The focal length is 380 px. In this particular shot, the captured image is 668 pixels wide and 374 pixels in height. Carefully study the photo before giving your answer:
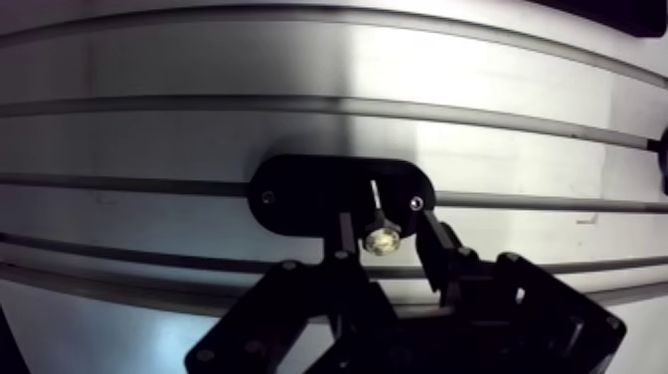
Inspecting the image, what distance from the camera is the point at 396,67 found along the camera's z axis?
0.20m

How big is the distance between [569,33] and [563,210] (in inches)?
4.64

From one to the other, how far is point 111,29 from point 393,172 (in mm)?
184

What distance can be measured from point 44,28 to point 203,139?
0.458 feet

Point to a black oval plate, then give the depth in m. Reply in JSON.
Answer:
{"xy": [297, 194], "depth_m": 0.205}

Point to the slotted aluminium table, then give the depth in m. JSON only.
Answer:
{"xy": [199, 129], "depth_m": 0.205}

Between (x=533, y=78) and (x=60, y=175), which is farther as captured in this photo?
(x=60, y=175)

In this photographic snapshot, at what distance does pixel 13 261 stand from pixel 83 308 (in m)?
0.08

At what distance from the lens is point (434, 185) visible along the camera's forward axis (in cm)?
21.5

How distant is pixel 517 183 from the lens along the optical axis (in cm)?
21.5

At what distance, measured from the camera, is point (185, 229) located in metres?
0.22

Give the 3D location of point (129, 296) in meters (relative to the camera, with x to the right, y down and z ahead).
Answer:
(-0.130, 0.073, 0.231)

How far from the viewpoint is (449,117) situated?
0.683ft

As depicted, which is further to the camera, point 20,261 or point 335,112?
point 20,261

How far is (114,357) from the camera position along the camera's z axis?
0.795 feet

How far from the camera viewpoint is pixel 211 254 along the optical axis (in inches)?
8.96

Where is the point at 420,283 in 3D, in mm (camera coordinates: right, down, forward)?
(65, 60, 235)

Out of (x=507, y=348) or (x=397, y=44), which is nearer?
(x=507, y=348)

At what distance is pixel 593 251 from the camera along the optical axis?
9.11 inches
